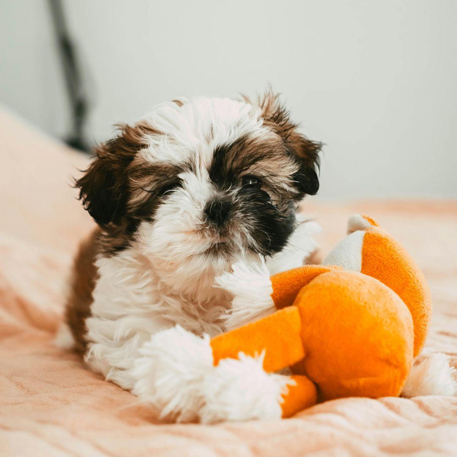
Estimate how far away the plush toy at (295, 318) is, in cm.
43.3
